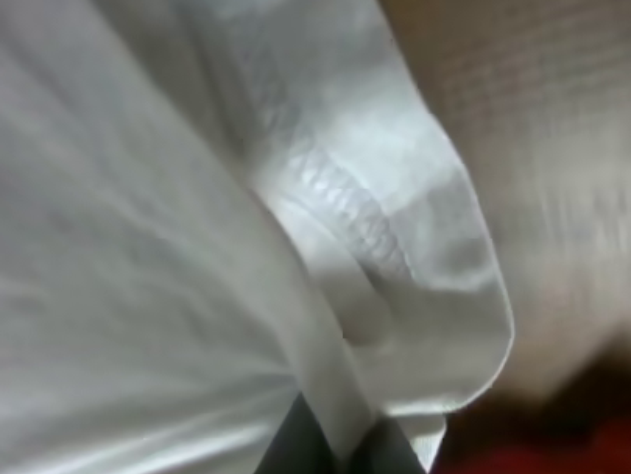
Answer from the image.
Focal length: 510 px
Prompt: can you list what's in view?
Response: white fabric, dark gripper tips, a brownish surface and something red in the corner.

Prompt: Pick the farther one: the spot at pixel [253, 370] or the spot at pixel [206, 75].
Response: That would be the spot at pixel [253, 370].

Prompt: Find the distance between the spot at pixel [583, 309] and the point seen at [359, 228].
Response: Just about 4.8 cm.

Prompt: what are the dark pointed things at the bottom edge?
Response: the gripper's fingertips

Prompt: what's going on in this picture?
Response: a close-up of some folded white fabric with a stitched edge, with dark gripper tips at the bottom and a blurry brownish surface behind it.

